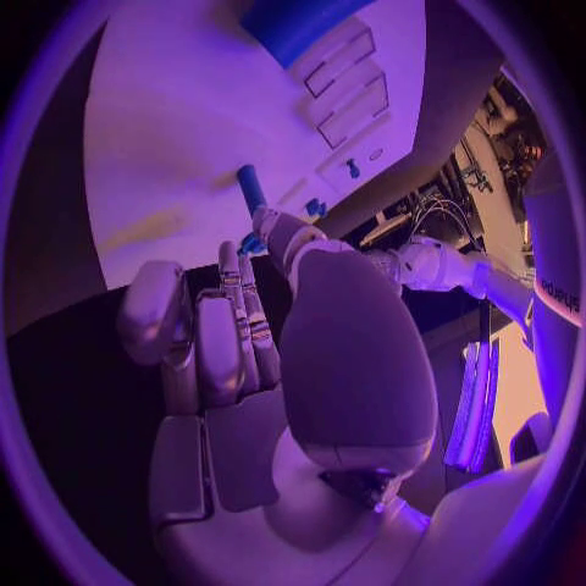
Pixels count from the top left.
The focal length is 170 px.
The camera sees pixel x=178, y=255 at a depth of 19.3 cm.
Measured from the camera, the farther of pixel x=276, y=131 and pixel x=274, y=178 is pixel x=274, y=178.
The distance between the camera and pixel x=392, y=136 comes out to 16.2 cm.
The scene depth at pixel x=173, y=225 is 13.9 cm.
